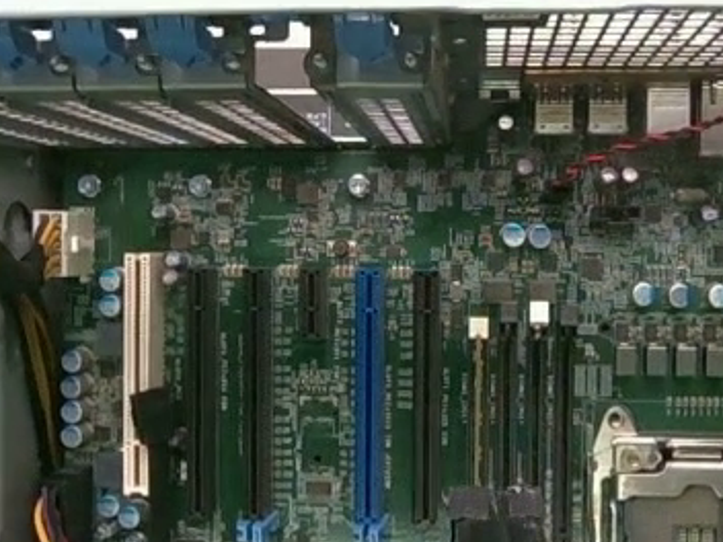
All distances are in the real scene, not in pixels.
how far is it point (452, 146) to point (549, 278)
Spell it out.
fifty-eight millimetres
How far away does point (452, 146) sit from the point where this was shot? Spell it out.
two hundred eighty-eight millimetres
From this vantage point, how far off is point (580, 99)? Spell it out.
two hundred sixty-nine millimetres
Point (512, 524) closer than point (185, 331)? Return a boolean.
true
